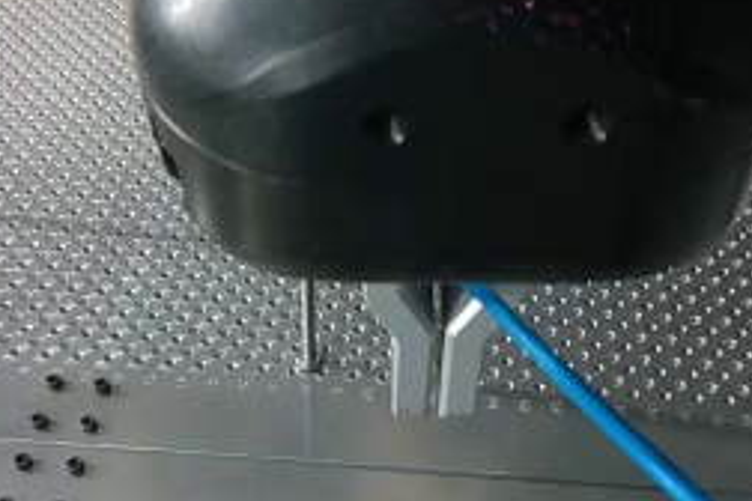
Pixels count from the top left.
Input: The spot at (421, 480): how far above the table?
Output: Roughly 0.0 inches
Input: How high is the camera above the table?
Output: Roughly 17.8 inches
